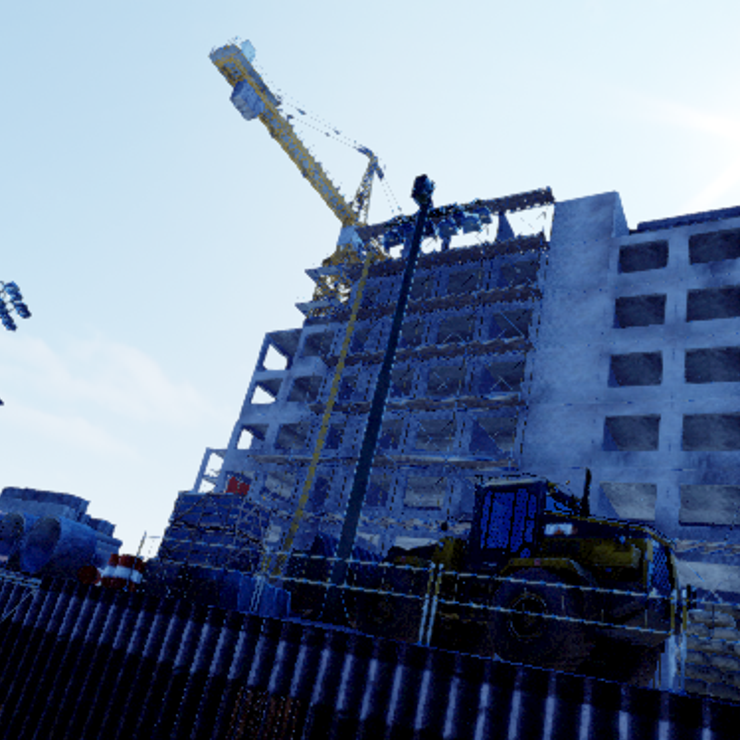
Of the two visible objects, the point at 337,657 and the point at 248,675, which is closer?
the point at 337,657

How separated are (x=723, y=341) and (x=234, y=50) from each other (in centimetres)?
4796

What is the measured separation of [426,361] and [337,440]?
32.2 feet

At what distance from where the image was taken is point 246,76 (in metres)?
60.6

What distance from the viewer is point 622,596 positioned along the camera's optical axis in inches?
433

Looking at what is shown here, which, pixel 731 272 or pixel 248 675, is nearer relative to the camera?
pixel 248 675

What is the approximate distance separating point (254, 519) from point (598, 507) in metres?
26.0

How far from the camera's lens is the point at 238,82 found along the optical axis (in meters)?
61.5

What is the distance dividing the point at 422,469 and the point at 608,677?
27687 millimetres

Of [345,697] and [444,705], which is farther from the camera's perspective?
[345,697]

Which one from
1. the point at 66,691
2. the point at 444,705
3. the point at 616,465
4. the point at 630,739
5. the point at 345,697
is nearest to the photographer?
the point at 630,739

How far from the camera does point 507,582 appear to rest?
1223 cm

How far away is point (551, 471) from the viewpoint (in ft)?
117

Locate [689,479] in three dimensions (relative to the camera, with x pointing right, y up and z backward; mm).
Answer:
(16345, -5706, -31790)

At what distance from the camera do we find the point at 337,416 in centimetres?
4599

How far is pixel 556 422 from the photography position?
122ft

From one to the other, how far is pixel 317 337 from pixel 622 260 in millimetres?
24078

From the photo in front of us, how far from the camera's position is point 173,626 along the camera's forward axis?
508 inches

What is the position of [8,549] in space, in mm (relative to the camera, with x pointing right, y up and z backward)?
(-11028, -5528, -19075)

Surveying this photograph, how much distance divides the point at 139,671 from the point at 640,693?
9.76 meters

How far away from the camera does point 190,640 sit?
12.6 meters

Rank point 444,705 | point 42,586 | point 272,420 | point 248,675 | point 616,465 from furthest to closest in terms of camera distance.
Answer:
point 272,420, point 616,465, point 42,586, point 248,675, point 444,705

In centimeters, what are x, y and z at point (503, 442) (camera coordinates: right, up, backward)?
(931, -517, -4369)
